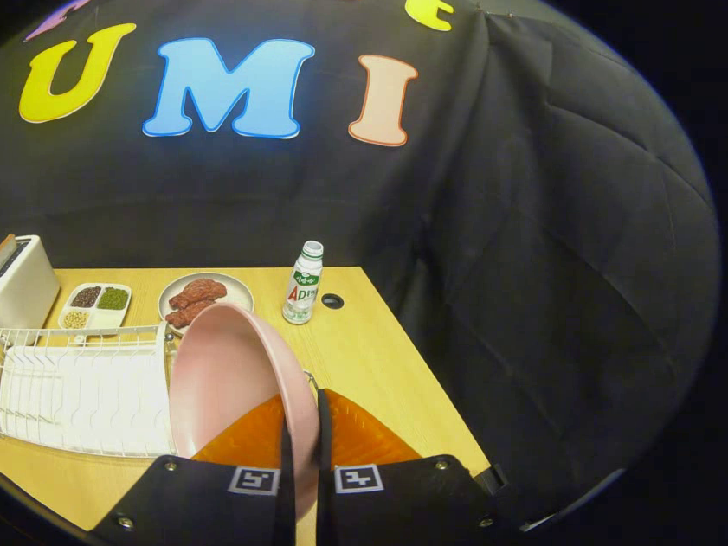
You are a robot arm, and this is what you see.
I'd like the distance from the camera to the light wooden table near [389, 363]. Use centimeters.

That's 55.2 centimetres.

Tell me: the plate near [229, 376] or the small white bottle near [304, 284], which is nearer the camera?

That's the plate.

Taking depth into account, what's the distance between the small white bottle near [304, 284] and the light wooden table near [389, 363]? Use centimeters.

Around 25.3 centimetres.

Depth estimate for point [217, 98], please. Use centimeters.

Approximately 43.1 centimetres.

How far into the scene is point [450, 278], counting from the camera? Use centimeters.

Maybe 86.0 centimetres.

